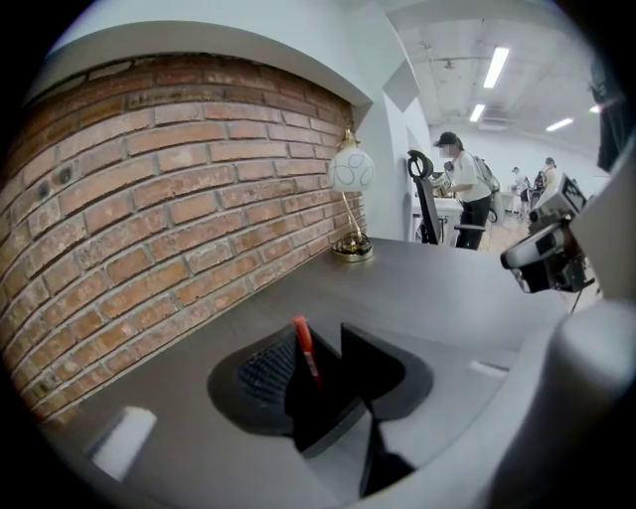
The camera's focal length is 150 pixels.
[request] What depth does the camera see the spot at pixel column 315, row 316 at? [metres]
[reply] Around 0.300 metres.
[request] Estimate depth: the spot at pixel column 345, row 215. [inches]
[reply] Around 27.4 inches.
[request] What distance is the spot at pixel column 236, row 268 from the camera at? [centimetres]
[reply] Around 36.1 centimetres.
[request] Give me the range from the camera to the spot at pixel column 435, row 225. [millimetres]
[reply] Around 700 millimetres.
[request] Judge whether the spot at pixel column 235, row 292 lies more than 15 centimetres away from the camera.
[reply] Yes.
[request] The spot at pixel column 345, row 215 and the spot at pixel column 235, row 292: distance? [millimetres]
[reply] Around 560 millimetres.
